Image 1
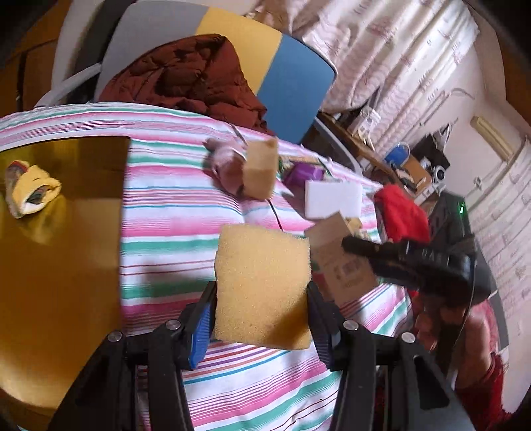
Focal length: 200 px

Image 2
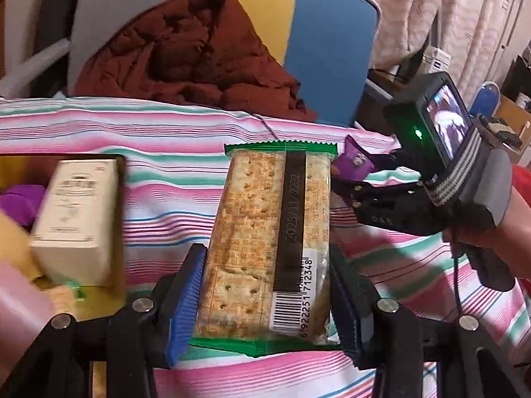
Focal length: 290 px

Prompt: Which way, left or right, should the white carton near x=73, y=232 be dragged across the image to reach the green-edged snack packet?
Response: right

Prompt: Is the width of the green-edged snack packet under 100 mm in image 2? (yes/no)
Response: yes

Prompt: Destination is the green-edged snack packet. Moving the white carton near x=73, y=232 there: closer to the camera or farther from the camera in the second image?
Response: closer

